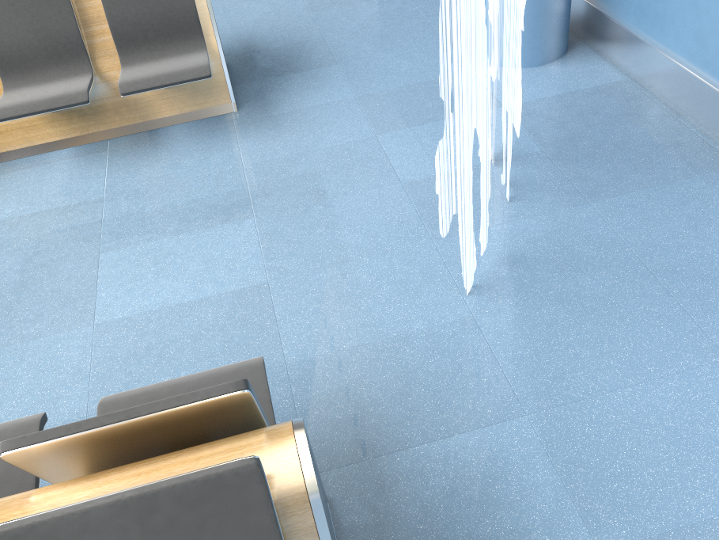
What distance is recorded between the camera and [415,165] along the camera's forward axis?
11.6ft

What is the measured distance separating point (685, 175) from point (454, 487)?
1949 millimetres

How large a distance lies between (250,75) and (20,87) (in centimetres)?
138

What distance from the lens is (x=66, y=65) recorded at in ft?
12.9

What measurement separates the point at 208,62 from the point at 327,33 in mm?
1407

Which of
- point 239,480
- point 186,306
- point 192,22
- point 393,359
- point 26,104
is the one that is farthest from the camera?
point 192,22

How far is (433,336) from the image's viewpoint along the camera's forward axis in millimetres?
2646

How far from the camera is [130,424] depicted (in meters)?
1.37

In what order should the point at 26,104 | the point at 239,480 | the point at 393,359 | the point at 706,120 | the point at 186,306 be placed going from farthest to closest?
1. the point at 26,104
2. the point at 706,120
3. the point at 186,306
4. the point at 393,359
5. the point at 239,480

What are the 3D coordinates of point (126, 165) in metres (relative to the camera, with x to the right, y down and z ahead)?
(-1.29, -0.58, 3.88)

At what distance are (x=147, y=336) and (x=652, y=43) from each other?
2.97m

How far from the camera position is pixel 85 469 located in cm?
155

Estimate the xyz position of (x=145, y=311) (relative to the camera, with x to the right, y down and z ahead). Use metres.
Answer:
(-0.89, 0.17, 2.94)

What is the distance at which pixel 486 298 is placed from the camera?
2765 millimetres

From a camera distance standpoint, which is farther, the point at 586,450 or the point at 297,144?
the point at 297,144

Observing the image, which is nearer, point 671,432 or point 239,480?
point 239,480

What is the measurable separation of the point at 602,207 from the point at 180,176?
6.99 feet

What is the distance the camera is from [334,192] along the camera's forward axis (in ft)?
11.3

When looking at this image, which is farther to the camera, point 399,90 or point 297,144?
point 399,90

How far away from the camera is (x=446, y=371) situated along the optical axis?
2.51 m

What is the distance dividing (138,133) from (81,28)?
0.64m

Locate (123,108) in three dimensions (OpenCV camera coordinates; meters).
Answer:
(-1.38, -0.94, 4.09)

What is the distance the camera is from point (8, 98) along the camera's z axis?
3.77 m
